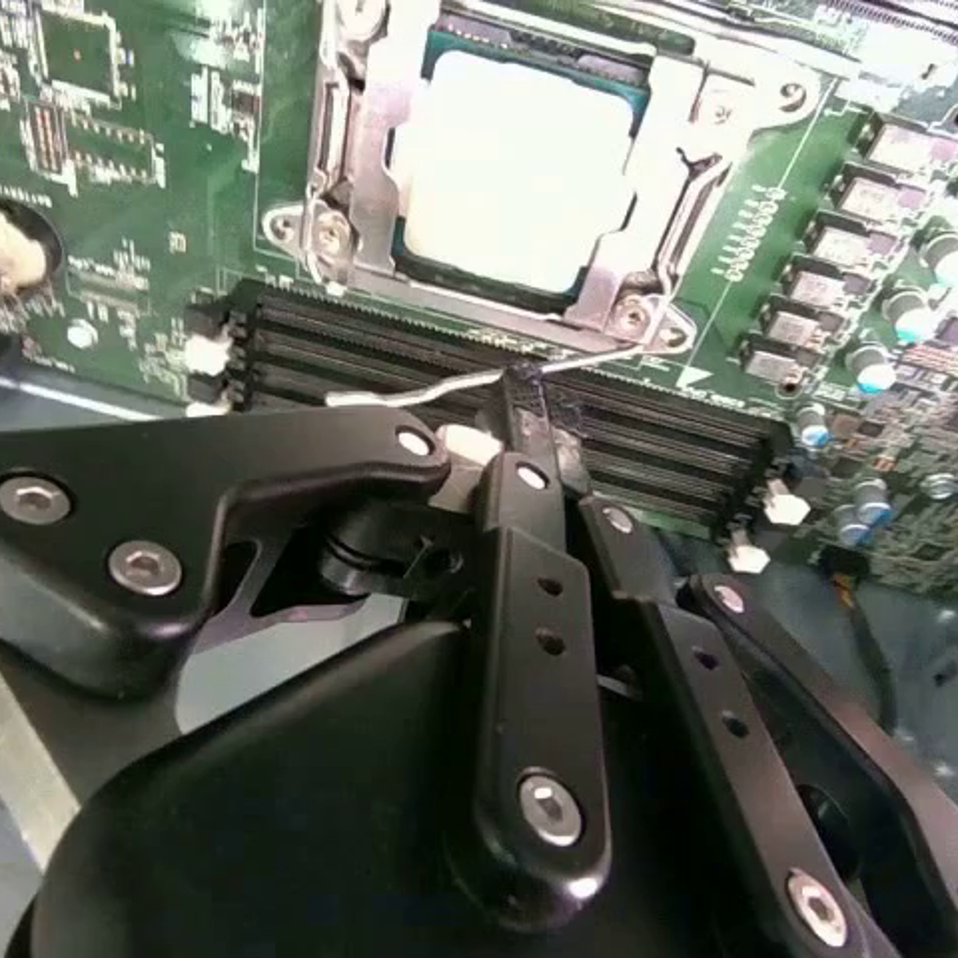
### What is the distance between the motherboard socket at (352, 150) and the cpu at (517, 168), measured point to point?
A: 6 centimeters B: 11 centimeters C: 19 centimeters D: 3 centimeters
D

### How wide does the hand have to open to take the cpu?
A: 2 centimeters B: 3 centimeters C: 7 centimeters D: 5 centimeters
D

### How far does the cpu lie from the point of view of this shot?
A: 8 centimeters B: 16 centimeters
B

